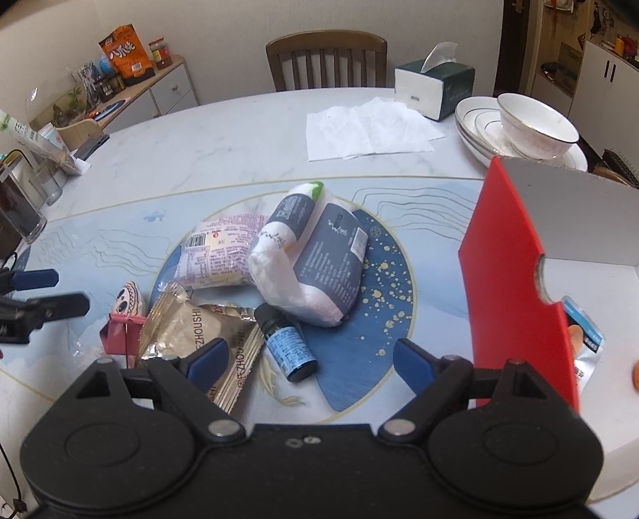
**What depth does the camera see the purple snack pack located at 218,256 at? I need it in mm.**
about 229 millimetres

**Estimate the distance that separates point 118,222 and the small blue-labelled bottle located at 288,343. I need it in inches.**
about 12.5 inches

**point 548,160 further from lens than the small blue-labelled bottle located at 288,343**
yes

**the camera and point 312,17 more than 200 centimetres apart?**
no

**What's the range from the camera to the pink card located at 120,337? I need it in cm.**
about 19.1 centimetres

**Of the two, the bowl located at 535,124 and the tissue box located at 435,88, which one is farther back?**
the tissue box

